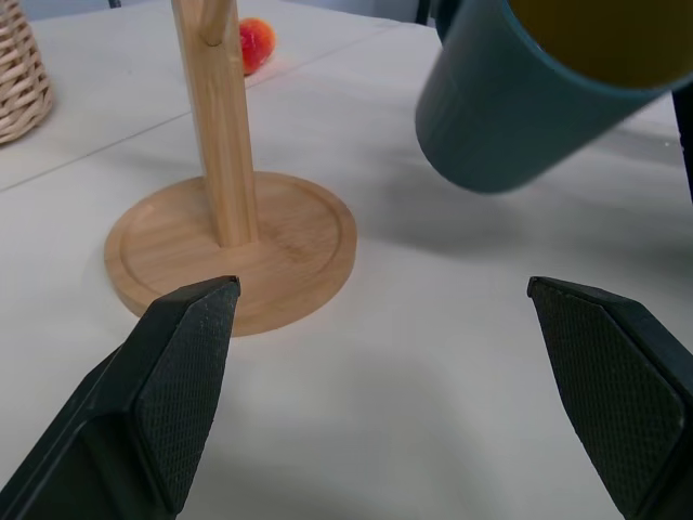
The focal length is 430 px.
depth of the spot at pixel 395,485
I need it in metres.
0.140 m

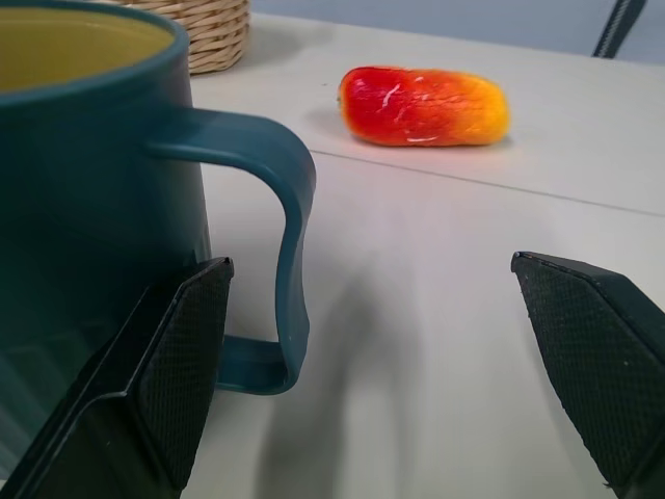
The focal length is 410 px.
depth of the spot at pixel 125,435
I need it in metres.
0.057 m

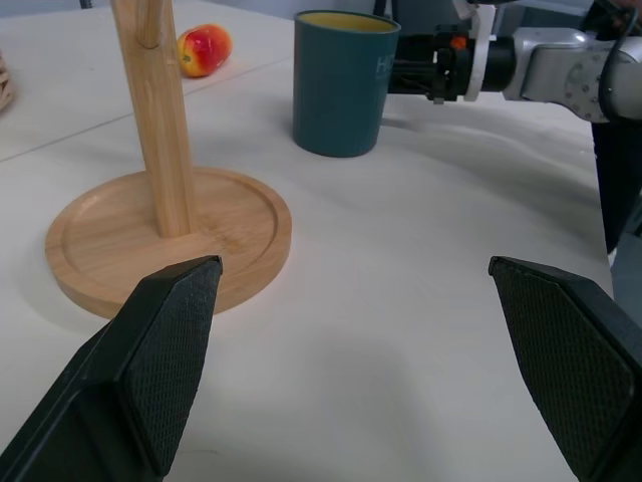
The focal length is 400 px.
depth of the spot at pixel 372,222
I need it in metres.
0.258 m

